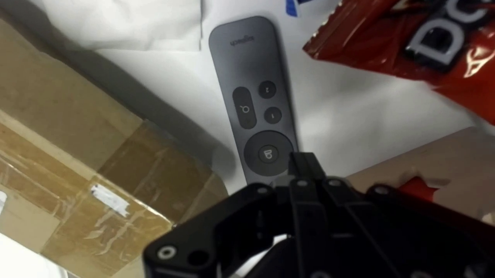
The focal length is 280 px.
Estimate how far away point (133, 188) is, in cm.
15.7
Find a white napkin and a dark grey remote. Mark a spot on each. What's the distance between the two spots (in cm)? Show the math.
White napkin: pixel (121, 24), depth ~ 18.8 cm
Dark grey remote: pixel (243, 39), depth ~ 19.2 cm
Difference in the image plane ~ 8.1 cm
Depth difference = 19.2 - 18.8 = 0.4 cm
Total distance = sqrt(difference in the image plane**2 + depth difference**2) = sqrt(8.1**2 + 0.4**2) = 8.1 cm
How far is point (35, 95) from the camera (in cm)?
14.7
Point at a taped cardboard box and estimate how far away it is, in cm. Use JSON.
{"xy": [102, 183], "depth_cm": 15.3}
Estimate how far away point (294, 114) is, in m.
0.216
